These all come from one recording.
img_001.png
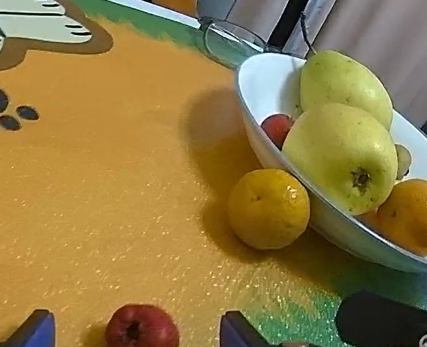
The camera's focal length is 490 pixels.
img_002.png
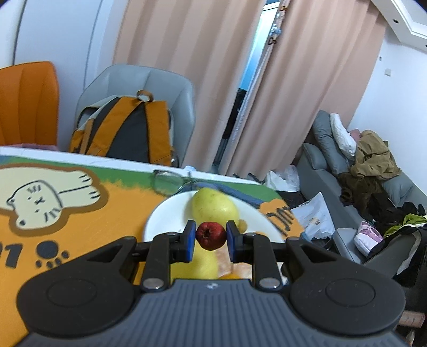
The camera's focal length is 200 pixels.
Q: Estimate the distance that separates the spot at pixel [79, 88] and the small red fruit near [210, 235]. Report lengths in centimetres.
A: 99.2
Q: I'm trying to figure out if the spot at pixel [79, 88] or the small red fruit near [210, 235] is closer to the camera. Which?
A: small red fruit near [210, 235]
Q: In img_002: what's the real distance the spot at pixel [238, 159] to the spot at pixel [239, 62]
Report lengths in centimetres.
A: 85.7
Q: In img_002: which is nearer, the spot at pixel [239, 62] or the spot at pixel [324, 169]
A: spot at pixel [239, 62]
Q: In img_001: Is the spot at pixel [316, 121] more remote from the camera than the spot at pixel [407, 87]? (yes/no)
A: No.
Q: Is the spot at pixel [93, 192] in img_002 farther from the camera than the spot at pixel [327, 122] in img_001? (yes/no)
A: Yes.
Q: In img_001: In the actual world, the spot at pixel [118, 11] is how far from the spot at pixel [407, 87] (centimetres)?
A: 173.7
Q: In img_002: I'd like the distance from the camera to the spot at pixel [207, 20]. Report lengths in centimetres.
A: 103.9
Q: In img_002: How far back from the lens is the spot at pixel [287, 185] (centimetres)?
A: 185.6
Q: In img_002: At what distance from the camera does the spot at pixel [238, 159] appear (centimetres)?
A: 178.7
